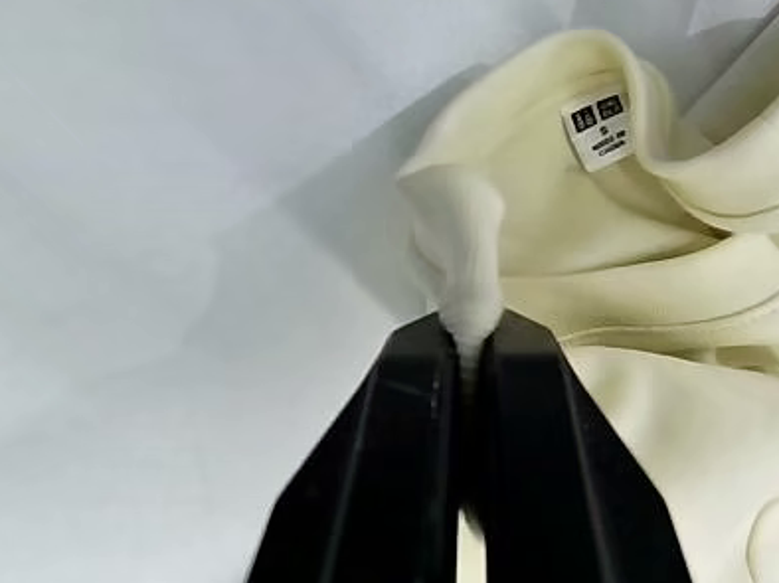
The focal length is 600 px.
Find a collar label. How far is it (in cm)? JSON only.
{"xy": [598, 129], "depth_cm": 13.4}
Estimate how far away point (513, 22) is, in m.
0.133
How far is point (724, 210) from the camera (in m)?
0.126
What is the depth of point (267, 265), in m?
0.114
